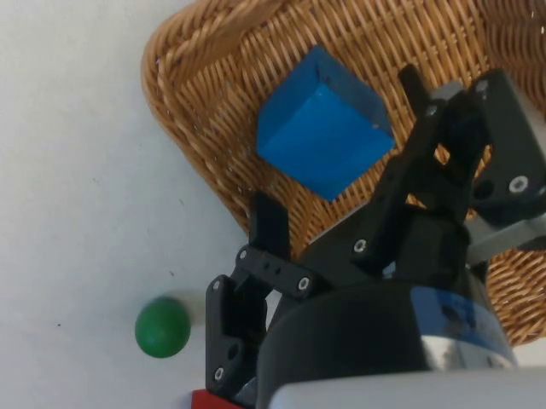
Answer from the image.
1. Work out how far the blue cube at (x=322, y=123) is from the camera's viewpoint. I need it in metres.
About 0.242 m.
2. Can you measure the blue cube at (x=322, y=123) to the spot at (x=201, y=333), in metres?
About 0.266 m.
3. Which is farther away in this picture, the spot at (x=159, y=258) or the spot at (x=356, y=63)?
The spot at (x=159, y=258).
4. how far away is the spot at (x=2, y=198) from the camera in this shot
I need it in metres.
About 0.353 m.
5. Distance between the spot at (x=2, y=198) and the spot at (x=356, y=63) please
I need it in metres.
About 0.248 m.
6. Work out whether the spot at (x=49, y=106) or the spot at (x=531, y=306) is the more distant one.
The spot at (x=531, y=306).
